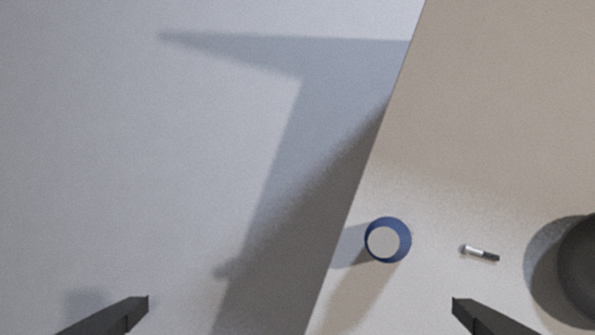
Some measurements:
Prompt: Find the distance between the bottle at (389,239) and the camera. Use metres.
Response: It's about 0.393 metres away.

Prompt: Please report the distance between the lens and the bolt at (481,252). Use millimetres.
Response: The bolt at (481,252) sits about 505 millimetres away.

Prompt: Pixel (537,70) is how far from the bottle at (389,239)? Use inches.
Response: Looks like 12.6 inches.

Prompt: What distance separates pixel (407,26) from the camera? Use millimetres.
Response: 1235 millimetres or so.

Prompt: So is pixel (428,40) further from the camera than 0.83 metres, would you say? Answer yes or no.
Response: no

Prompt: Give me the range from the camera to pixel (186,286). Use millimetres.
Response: 1353 millimetres from the camera.

